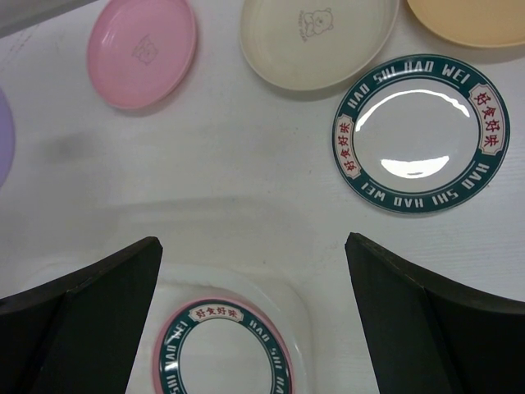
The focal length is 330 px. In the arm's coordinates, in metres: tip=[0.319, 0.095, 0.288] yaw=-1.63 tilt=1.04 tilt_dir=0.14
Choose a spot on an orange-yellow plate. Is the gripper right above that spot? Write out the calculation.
Orange-yellow plate: at (481, 24)
Spot straight below the gripper: (332, 242)
Gap right in the image ≈ 0.174 m
Gap up in the image ≈ 0.236 m
Image right, in the arm's axes = (cos(yaw), sin(yaw)) = (cos(-1.63), sin(-1.63)) = (-0.059, -0.998)
Image up, in the arm's axes = (-sin(yaw), cos(yaw)) = (0.998, -0.059)
Move = gap right · image right + gap up · image up = 0.174 · (-0.059, -0.998) + 0.236 · (0.998, -0.059) = (0.225, -0.188) m
Target = tip + move = (0.319, 0.095) + (0.225, -0.188) = (0.544, -0.093) m
Distance to move = √(0.225² + (-0.188)²) = 0.293 m
Lined up (within 0.02 m)? 0.293 ≥ 0.02, so no
